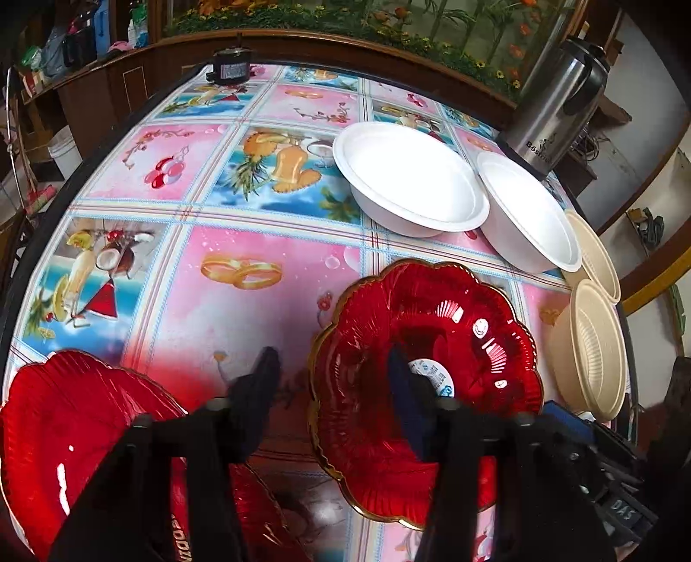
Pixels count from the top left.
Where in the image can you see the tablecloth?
(241, 277)
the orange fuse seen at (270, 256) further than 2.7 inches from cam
Not in the image
